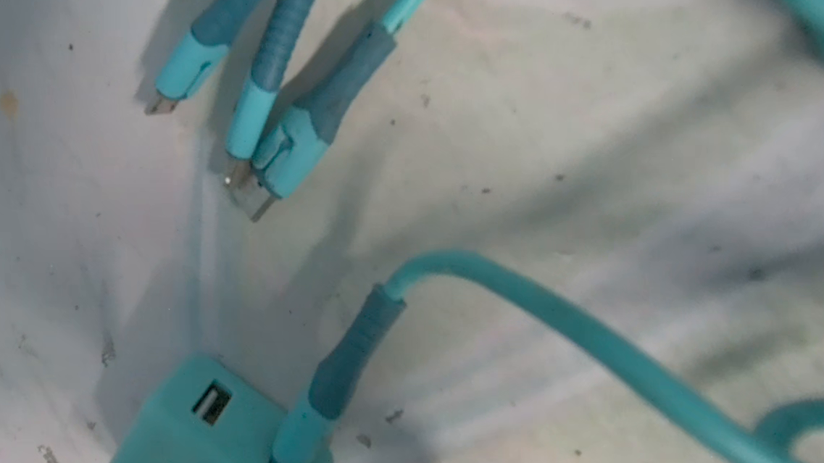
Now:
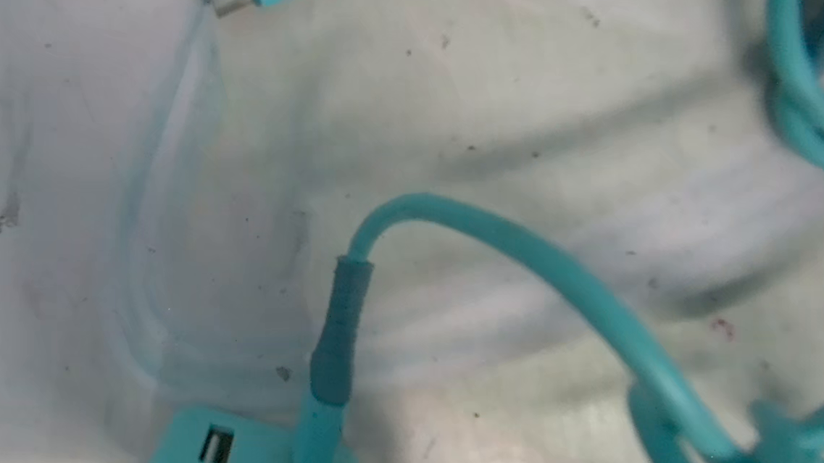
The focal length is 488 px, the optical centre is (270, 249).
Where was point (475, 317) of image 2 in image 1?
[545, 354]
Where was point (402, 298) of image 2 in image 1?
[460, 351]
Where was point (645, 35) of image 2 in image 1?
[651, 15]
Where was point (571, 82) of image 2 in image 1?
[577, 92]
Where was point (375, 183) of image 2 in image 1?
[399, 250]
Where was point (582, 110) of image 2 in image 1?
[600, 116]
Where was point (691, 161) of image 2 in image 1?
[763, 129]
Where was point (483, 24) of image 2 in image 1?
[459, 70]
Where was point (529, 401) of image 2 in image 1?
[637, 429]
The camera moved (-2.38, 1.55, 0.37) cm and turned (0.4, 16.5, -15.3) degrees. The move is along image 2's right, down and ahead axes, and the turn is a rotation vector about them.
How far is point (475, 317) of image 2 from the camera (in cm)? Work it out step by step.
In image 1: (545, 354)
Lens distortion: small
With the camera's turn undone = (545, 354) rotated by (-0.4, -16.5, 15.3) degrees = (351, 392)
Shift in x = 351 − 475 = -124 px
Pixels from centre = 351 − 270 = 81 px
Depth = (focal length × move right − pixels from centre × move ahead) / shift = (488 × (-2.38) − 81 × 0.37) / (-124) = (-1161.44 − 29.97) / (-124) = -1191.41 / (-124) = 9.6 cm
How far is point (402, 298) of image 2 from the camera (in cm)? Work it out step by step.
In image 1: (460, 351)
Lens distortion: small
With the camera's turn undone = (460, 351) rotated by (-0.4, -16.5, 15.3) degrees = (281, 374)
Shift in x = 281 − 402 = -121 px
Pixels from centre = 281 − 270 = 11 px
Depth = (focal length × move right − pixels from centre × move ahead) / shift = (488 × (-2.38) − 11 × 0.37) / (-121) = (-1161.44 − 4.07) / (-121) = -1165.51 / (-121) = 9.6 cm
